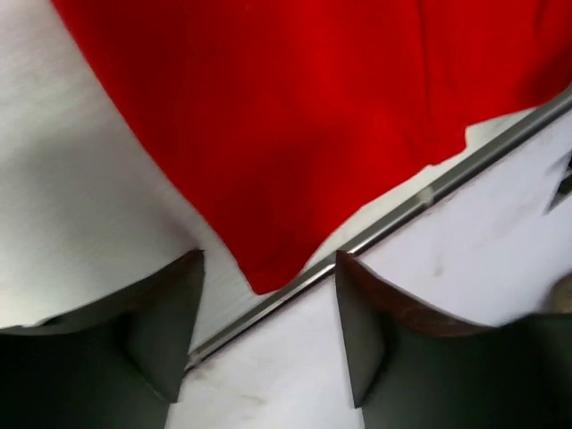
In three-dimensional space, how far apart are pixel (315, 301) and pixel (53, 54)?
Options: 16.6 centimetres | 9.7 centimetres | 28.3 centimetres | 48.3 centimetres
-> 16.6 centimetres
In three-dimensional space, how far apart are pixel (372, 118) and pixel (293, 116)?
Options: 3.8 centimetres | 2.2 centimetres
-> 3.8 centimetres
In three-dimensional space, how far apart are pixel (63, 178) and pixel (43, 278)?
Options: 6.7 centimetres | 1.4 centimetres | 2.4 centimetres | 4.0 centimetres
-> 4.0 centimetres
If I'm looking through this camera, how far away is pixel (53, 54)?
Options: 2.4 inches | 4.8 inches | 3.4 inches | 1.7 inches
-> 3.4 inches
